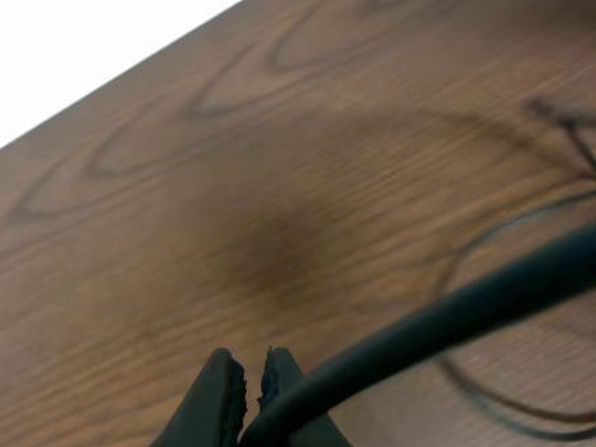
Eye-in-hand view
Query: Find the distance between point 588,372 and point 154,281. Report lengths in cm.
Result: 29.6 cm
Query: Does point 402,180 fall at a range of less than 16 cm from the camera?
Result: no
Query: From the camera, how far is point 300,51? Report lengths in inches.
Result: 16.1 in
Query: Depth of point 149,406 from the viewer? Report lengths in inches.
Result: 12.0 in
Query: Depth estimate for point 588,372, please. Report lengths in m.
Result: 0.269 m
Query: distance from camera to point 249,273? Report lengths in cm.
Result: 33.1 cm
